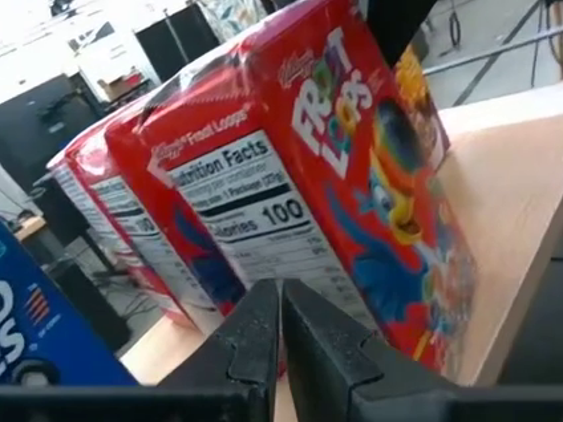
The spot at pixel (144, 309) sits two hundred fifty-four centimetres from the camera.
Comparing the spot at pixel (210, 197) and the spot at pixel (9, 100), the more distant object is the spot at pixel (9, 100).
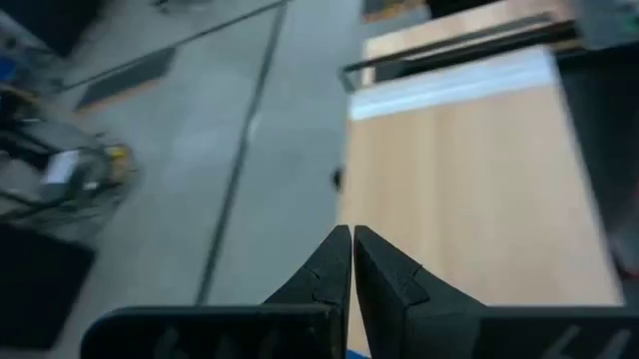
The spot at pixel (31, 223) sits two hundred forty-two centimetres from the camera.
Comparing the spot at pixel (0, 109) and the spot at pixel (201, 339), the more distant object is the spot at pixel (0, 109).
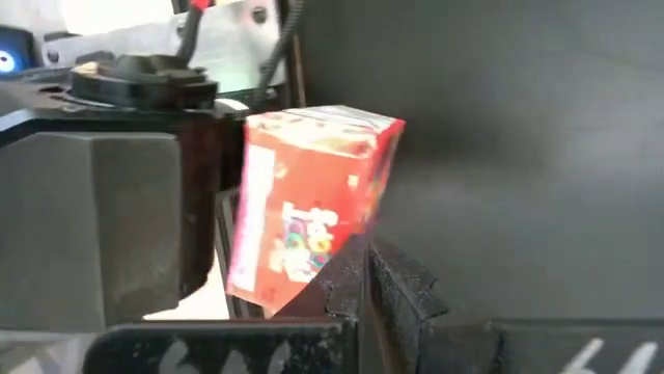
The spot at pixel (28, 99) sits nine centimetres from the camera.
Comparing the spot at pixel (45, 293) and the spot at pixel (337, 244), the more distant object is the spot at pixel (337, 244).
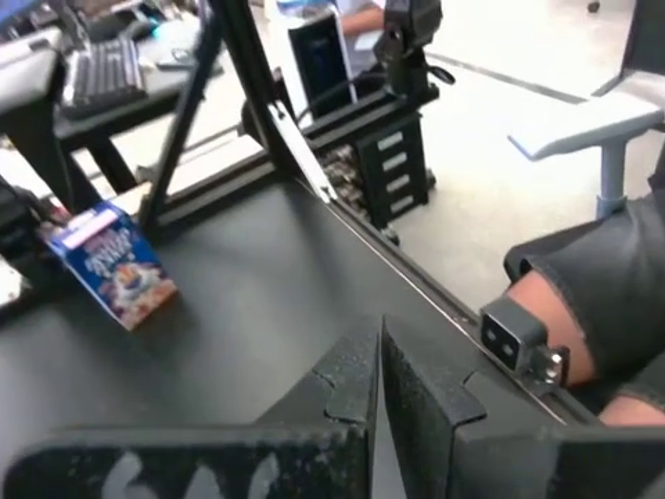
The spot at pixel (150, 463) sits three centimetres from the camera.
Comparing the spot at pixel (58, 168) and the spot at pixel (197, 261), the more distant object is the spot at pixel (58, 168).
